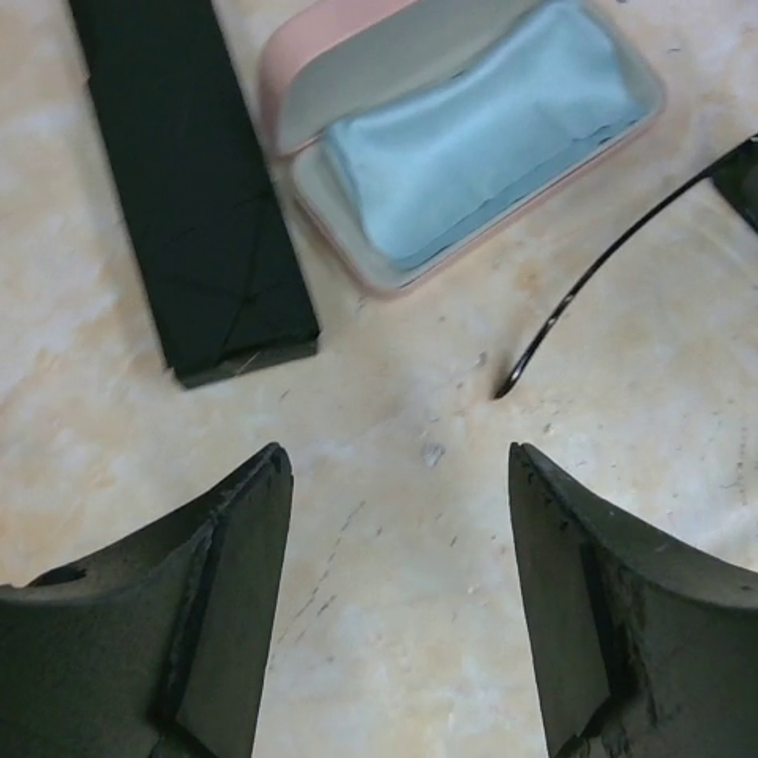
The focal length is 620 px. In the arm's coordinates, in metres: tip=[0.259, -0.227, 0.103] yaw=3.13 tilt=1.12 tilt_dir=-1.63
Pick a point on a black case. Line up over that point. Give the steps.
Black case: at (207, 229)
Spot straight below the gripper: (378, 487)
Offset right in the image ≈ -0.061 m
Offset up in the image ≈ 0.081 m
Image right, in the arm's axes = (cos(yaw), sin(yaw)) = (cos(3.13), sin(3.13)) = (-1.000, 0.012)
Image up, in the arm's axes = (-sin(yaw), cos(yaw)) = (-0.012, -1.000)
Move = offset right × image right + offset up × image up = -0.061 × (-1.000, 0.012) + 0.081 × (-0.012, -1.000) = (0.060, -0.082) m
Goal = tip + move = (0.259, -0.227) + (0.060, -0.082) = (0.319, -0.309) m
Distance to move = √(0.060² + (-0.082)²) = 0.102 m
Lined up already (within 0.02 m)? 0.102 ≥ 0.02, so no
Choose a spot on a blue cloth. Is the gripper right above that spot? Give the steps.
Blue cloth: at (431, 165)
Spot straight below the gripper: (378, 487)
Offset right in the image ≈ 0.019 m
Offset up in the image ≈ 0.132 m
Image right, in the arm's axes = (cos(yaw), sin(yaw)) = (cos(3.13), sin(3.13)) = (-1.000, 0.012)
Image up, in the arm's axes = (-sin(yaw), cos(yaw)) = (-0.012, -1.000)
Move = offset right × image right + offset up × image up = 0.019 × (-1.000, 0.012) + 0.132 × (-0.012, -1.000) = (-0.021, -0.132) m
Goal = tip + move = (0.259, -0.227) + (-0.021, -0.132) = (0.238, -0.359) m
Distance to move = √((-0.021)² + (-0.132)²) = 0.134 m
Lined up (within 0.02 m)? 0.134 ≥ 0.02, so no
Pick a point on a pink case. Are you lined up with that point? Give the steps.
Pink case: at (345, 56)
Spot straight below the gripper: (378, 487)
Offset right in the image ≈ -0.016 m
Offset up in the image ≈ 0.123 m
Image right, in the arm's axes = (cos(yaw), sin(yaw)) = (cos(3.13), sin(3.13)) = (-1.000, 0.012)
Image up, in the arm's axes = (-sin(yaw), cos(yaw)) = (-0.012, -1.000)
Move = offset right × image right + offset up × image up = -0.016 × (-1.000, 0.012) + 0.123 × (-0.012, -1.000) = (0.015, -0.123) m
Goal = tip + move = (0.259, -0.227) + (0.015, -0.123) = (0.274, -0.350) m
Distance to move = √(0.015² + (-0.123)²) = 0.124 m
Lined up (within 0.02 m)? 0.124 ≥ 0.02, so no
